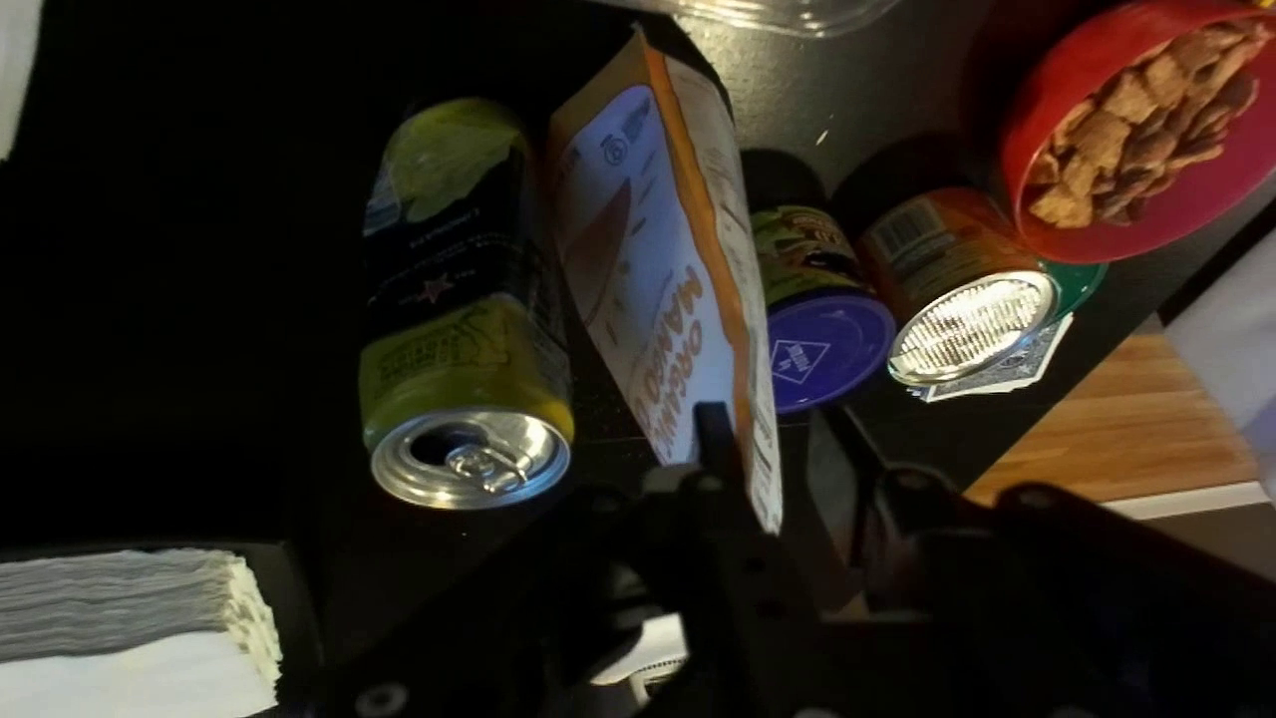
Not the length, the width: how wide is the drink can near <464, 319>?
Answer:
5.7 cm
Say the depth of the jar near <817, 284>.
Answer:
30.8 cm
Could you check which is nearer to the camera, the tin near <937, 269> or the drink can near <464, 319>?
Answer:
the drink can
